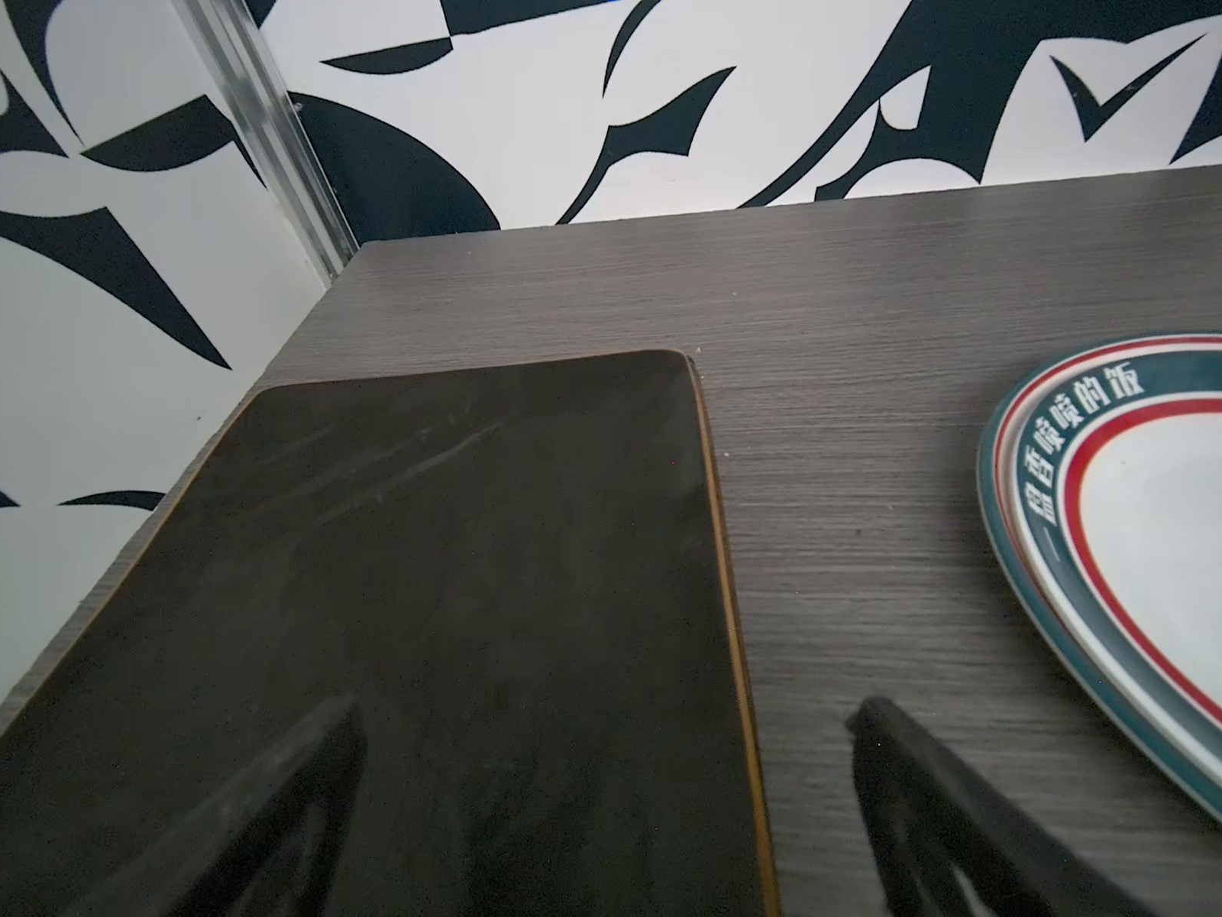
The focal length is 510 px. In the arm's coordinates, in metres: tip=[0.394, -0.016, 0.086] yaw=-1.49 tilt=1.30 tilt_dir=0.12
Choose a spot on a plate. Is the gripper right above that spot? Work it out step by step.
Plate: pixel (1149, 447)
Where the gripper would land: (613, 787)
Gap right in the picture: about 0.199 m
Gap up in the picture: about 0.101 m
Picture right, in the arm's axes = (cos(yaw), sin(yaw)) = (cos(-1.49), sin(-1.49)) = (0.081, -0.997)
Picture up, in the arm's axes = (-sin(yaw), cos(yaw)) = (0.997, 0.081)
Move = gap right * picture right + gap up * picture up = 0.199 * (0.081, -0.997) + 0.101 * (0.997, 0.081) = (0.117, -0.190) m
Goal = tip + move = (0.394, -0.016) + (0.117, -0.190) = (0.511, -0.206) m
Distance to move = sqrt(0.117^2 + (-0.190)^2) = 0.223 m
Lined up (within 0.02 m)? 0.223 >= 0.02, so no
